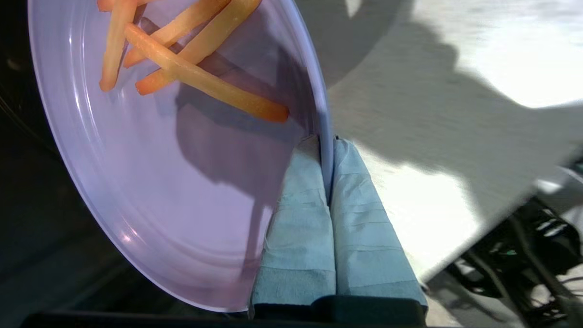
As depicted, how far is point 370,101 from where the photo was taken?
0.741ft

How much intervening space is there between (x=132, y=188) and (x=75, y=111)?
2.39 inches

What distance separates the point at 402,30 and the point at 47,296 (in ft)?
1.245

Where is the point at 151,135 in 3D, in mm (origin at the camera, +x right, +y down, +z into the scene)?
(-91, -18, 202)

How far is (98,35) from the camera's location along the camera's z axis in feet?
0.609

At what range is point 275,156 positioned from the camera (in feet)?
0.534

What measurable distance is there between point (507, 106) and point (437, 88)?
43mm

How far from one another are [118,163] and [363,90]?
0.580ft

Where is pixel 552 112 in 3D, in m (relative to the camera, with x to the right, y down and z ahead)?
(0.157, -0.031, 0.184)

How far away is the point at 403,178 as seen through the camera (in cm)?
23.8

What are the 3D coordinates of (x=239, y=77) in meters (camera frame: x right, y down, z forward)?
(-0.026, -0.043, 0.156)

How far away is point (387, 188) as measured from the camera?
0.809 ft

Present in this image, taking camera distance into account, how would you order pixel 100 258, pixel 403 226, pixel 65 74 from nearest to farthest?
1. pixel 65 74
2. pixel 403 226
3. pixel 100 258

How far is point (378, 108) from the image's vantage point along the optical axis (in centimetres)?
22.6

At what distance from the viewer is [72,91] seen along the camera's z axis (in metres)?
0.197

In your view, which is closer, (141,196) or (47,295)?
(141,196)

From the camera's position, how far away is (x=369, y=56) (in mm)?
215

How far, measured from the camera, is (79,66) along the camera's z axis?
195 mm

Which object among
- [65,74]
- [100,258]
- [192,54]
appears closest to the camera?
[192,54]

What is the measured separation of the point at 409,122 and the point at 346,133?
47 millimetres

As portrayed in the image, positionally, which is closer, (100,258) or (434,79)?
(434,79)

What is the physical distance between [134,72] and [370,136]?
0.166 metres

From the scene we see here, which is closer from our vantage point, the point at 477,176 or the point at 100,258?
the point at 477,176
